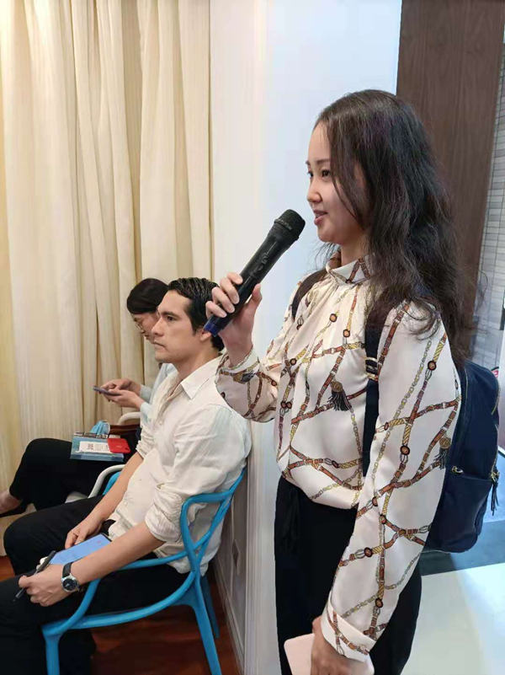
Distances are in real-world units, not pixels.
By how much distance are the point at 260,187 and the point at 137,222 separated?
998 millimetres

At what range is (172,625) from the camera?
189 cm

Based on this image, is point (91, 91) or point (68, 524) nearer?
point (68, 524)

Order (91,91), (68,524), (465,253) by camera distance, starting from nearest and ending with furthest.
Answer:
(465,253), (68,524), (91,91)

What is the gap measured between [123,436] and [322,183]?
4.91ft

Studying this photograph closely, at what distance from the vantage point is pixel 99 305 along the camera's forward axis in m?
2.12

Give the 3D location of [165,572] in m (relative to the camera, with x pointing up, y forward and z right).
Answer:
(-0.62, 1.41, -0.23)

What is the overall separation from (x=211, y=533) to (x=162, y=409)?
0.37 meters

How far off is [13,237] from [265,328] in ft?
3.87

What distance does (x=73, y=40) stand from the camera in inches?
74.9

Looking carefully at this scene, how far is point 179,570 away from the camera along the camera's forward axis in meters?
1.40

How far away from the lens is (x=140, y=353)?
7.23ft

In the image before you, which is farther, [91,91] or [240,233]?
[91,91]

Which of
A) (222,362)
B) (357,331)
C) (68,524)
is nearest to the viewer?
(357,331)

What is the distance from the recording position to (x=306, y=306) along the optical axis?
939 millimetres

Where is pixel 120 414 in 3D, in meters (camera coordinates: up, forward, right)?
(-0.32, 2.24, -0.55)

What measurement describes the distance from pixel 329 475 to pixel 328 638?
0.22 m

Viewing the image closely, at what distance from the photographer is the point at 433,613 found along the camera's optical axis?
1.77 metres

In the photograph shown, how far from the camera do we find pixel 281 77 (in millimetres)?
1201

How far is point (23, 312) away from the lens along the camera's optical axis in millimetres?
2059

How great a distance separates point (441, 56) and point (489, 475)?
100 cm

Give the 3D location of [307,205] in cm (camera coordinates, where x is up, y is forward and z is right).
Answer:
(32, 128, 13)
